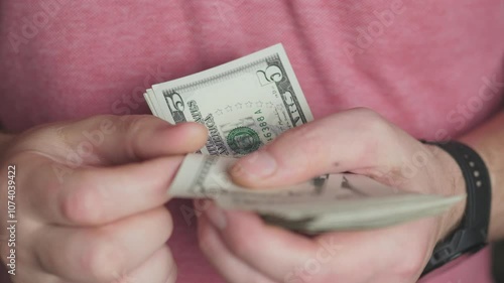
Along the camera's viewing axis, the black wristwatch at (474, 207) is 0.38 m out.
